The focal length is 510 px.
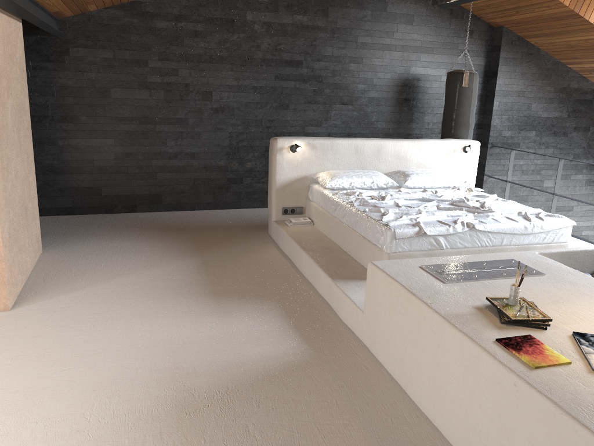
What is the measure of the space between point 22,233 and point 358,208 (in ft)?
9.34

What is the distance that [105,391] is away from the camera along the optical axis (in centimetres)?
283

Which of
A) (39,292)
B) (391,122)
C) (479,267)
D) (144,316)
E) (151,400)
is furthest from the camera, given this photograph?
(391,122)

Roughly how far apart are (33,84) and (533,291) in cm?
567

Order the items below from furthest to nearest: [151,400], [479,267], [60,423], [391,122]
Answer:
1. [391,122]
2. [479,267]
3. [151,400]
4. [60,423]

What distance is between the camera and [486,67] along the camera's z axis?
7.77 m

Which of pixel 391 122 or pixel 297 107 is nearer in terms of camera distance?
pixel 297 107

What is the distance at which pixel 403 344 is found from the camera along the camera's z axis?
116 inches

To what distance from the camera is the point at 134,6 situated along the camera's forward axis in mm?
6058

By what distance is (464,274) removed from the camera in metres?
3.14

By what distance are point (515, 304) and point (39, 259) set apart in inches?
164

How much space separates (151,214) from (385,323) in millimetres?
4277

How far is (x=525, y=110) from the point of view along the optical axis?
791cm

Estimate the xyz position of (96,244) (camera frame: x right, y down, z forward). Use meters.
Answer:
(-2.08, 0.23, 5.34)

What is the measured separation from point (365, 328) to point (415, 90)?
498 cm

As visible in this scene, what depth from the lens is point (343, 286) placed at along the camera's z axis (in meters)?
3.92

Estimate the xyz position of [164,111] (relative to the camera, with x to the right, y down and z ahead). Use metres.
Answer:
(-1.66, -1.39, 6.46)

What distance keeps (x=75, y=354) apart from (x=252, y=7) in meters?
4.88

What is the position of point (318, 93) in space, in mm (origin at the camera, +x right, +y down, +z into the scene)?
(298, -1760, 7039)

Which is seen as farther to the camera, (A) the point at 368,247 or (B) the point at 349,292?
(A) the point at 368,247

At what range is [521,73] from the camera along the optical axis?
7732 mm

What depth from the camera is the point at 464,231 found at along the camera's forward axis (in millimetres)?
4152

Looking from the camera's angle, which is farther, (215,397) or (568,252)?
(568,252)
